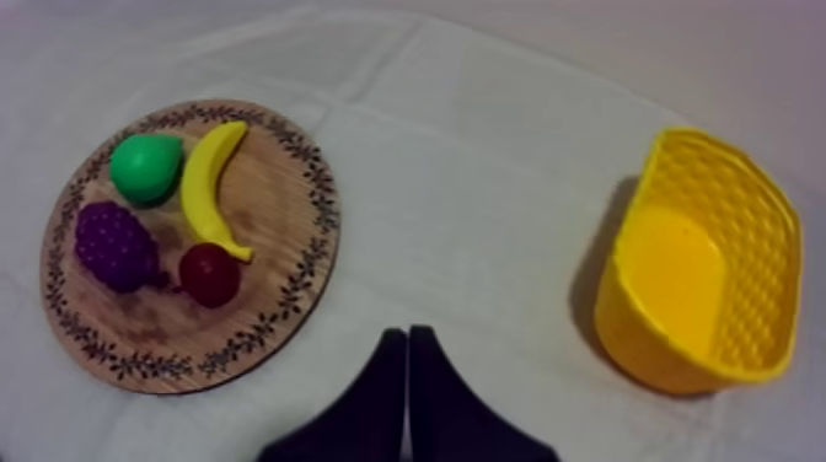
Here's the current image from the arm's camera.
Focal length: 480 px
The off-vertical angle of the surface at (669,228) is 86°.
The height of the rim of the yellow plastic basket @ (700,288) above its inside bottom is 10 cm.
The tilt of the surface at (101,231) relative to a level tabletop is 6°.
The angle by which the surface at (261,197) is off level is 5°.
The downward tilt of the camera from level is 61°.
